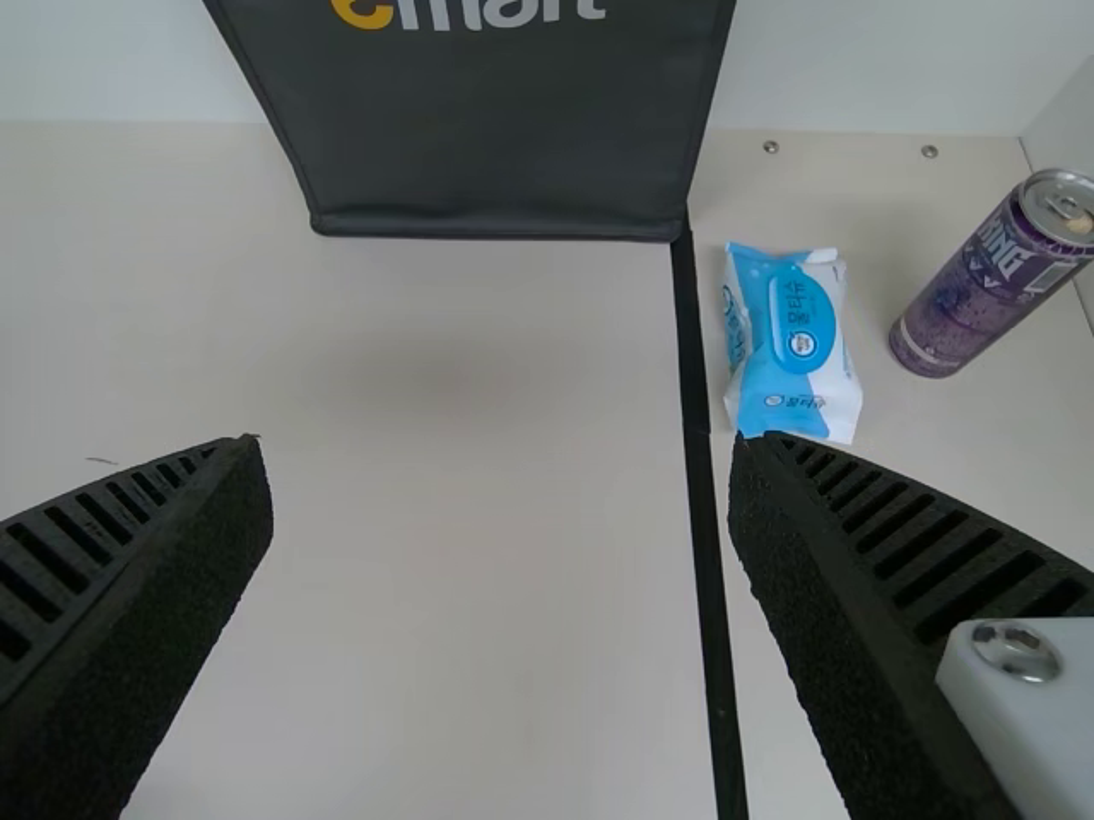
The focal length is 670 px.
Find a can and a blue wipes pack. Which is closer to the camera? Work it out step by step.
Can: at (1035, 240), depth ≈ 36.2 cm
Blue wipes pack: at (795, 383), depth ≈ 43.7 cm
Compare the depths: 36.2 < 43.7
Closer to the camera: can
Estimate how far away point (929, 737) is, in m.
0.058
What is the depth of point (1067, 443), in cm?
47.6
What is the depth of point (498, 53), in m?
0.398
